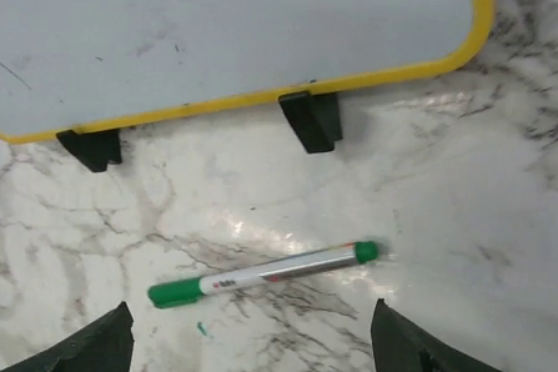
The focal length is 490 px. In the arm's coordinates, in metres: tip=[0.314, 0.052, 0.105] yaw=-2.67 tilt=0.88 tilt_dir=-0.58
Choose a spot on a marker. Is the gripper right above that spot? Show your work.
Marker: pixel (358, 252)
Spot straight below the gripper: (360, 273)
Offset right in the image ~ 0.003 m
Offset up in the image ~ 0.011 m
Image right, in the arm's axes = (cos(yaw), sin(yaw)) = (cos(-2.67), sin(-2.67)) = (-0.891, -0.454)
Image up, in the arm's axes = (-sin(yaw), cos(yaw)) = (0.454, -0.891)
Move = offset right * image right + offset up * image up = 0.003 * (-0.891, -0.454) + 0.011 * (0.454, -0.891) = (0.002, -0.011) m
Target = tip + move = (0.314, 0.052) + (0.002, -0.011) = (0.316, 0.041) m
Distance to move = sqrt(0.002**2 + (-0.011)**2) = 0.011 m
Lined up (within 0.02 m)? 0.011 < 0.02, so yes
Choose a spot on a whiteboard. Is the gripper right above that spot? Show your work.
Whiteboard: pixel (48, 43)
Spot straight below the gripper: (360, 273)
Offset right in the image ~ -0.132 m
Offset up in the image ~ 0.107 m
Image right, in the arm's axes = (cos(yaw), sin(yaw)) = (cos(-2.67), sin(-2.67)) = (-0.891, -0.454)
Image up, in the arm's axes = (-sin(yaw), cos(yaw)) = (0.454, -0.891)
Move = offset right * image right + offset up * image up = -0.132 * (-0.891, -0.454) + 0.107 * (0.454, -0.891) = (0.166, -0.035) m
Target = tip + move = (0.314, 0.052) + (0.166, -0.035) = (0.480, 0.017) m
Distance to move = sqrt(0.166**2 + (-0.035)**2) = 0.170 m
Lined up (within 0.02 m)? 0.170 >= 0.02, so no
